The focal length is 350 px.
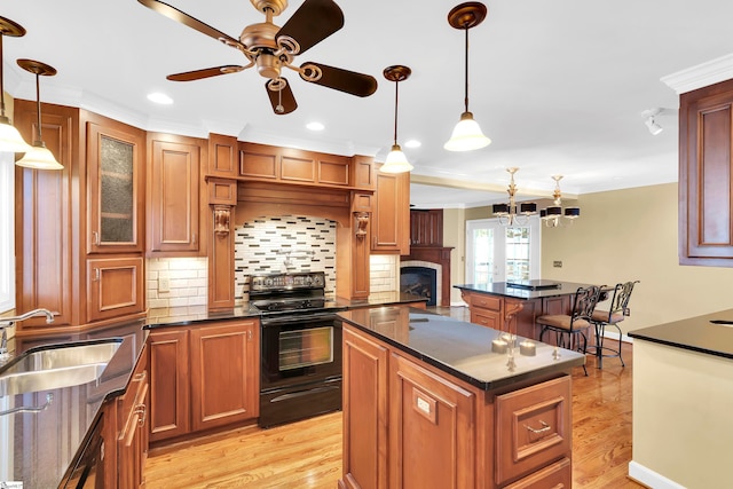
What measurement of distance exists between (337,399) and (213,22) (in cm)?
287

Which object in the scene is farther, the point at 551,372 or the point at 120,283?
the point at 120,283

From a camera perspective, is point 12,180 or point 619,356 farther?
point 619,356

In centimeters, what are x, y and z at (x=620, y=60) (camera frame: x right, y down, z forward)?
(139, -101, 190)

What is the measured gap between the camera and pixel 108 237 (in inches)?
98.0

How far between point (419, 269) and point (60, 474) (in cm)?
753

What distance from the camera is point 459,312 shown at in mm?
7715

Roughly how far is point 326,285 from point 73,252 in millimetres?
2123

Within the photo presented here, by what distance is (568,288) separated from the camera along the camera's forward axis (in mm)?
4445

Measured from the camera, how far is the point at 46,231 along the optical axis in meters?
2.25

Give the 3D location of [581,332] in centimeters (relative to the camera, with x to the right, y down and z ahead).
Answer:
(264, 108, 426)

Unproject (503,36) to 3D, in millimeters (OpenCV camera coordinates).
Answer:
(659, -1003, 1670)

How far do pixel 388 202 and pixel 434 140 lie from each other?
0.80 m

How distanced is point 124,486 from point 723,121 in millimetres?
3531

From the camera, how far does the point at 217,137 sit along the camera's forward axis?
2.90m

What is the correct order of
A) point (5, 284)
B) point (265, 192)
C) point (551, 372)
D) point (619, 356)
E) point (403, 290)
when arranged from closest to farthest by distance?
point (551, 372), point (5, 284), point (265, 192), point (619, 356), point (403, 290)

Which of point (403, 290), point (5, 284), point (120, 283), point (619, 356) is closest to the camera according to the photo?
point (5, 284)

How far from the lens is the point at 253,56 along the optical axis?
49.8 inches

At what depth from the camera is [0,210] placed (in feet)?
6.94

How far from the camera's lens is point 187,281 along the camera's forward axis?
3053mm

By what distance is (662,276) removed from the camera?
16.3 ft

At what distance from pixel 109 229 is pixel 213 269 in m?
0.78

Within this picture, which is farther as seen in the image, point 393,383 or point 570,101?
point 570,101
